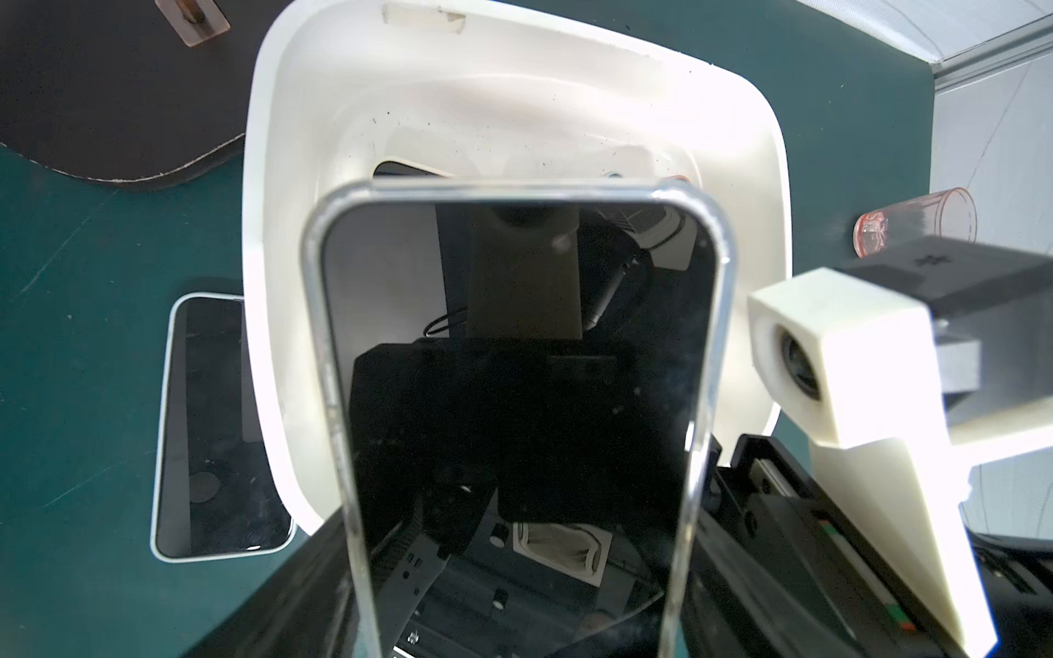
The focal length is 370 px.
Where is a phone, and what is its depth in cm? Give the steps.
Pixel: (221, 515)
Endpoints: (221, 558), (240, 296)
Span in pixels = sqrt((240 - 221)^2 + (558 - 296)^2) = 263 px
True span ≈ 15.2 cm
Depth = focal length * true span / span in pixels = 370 * 15.2 / 263 = 21.4 cm
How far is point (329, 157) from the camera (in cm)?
23.7
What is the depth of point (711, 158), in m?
0.319
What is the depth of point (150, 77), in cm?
19.7
